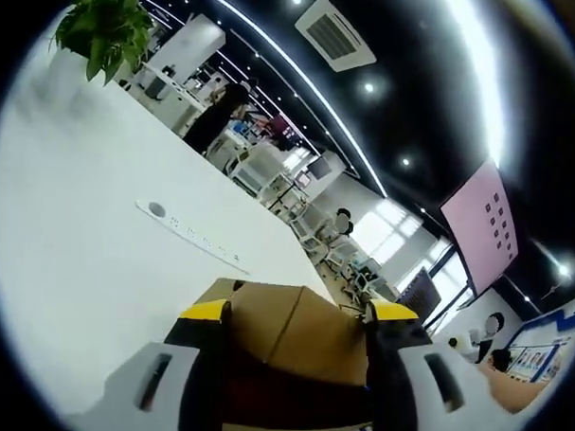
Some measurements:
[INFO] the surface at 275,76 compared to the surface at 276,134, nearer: the surface at 276,134
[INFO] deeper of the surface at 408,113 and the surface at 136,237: the surface at 408,113
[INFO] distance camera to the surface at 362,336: 0.3 ft
